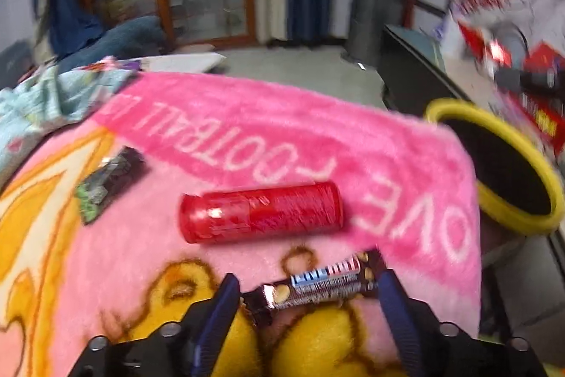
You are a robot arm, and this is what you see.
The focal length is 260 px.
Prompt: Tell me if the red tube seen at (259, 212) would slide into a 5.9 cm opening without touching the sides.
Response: yes

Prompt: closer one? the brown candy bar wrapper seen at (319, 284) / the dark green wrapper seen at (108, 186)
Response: the brown candy bar wrapper

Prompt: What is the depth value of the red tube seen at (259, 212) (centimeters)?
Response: 14.2 cm

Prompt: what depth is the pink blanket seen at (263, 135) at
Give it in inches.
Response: 8.8 in

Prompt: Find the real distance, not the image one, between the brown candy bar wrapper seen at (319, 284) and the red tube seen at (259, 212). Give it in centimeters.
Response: 5.0 cm

